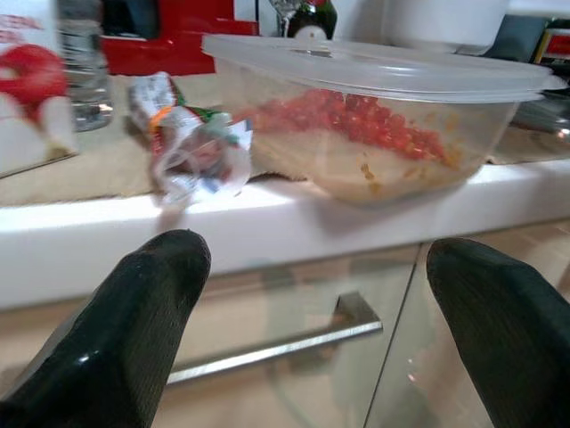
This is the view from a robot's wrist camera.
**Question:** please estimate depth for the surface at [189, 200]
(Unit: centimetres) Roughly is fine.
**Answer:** I'd say 16 cm.

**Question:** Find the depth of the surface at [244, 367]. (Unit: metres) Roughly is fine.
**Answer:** 0.20 m or so.

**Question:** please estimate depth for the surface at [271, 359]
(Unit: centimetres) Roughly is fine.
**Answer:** The depth is 20 cm.

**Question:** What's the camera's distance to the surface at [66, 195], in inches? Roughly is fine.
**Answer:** Depth: 6 in.

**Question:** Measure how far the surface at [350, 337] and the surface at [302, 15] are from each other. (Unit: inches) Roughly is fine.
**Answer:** I'd say 20 in.

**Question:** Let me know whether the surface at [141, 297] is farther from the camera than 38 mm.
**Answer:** Yes

